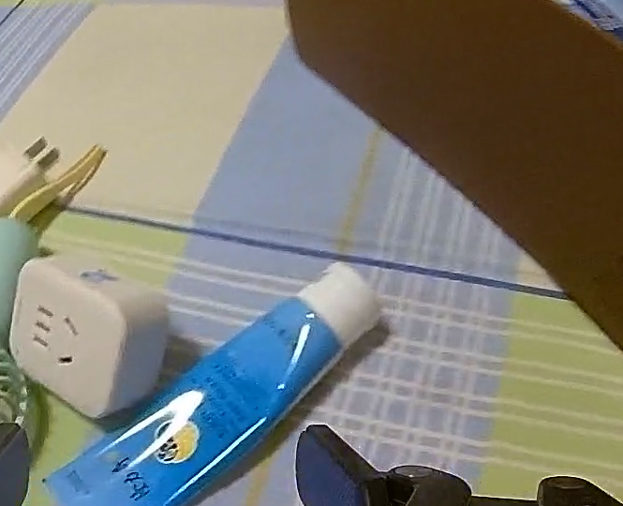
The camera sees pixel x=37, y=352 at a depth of 246 mm.
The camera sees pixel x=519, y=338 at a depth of 263 mm.
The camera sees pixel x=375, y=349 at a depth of 266 mm.
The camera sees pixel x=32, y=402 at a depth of 253 mm.
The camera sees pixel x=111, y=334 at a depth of 229 mm.
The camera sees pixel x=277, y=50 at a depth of 385 mm.
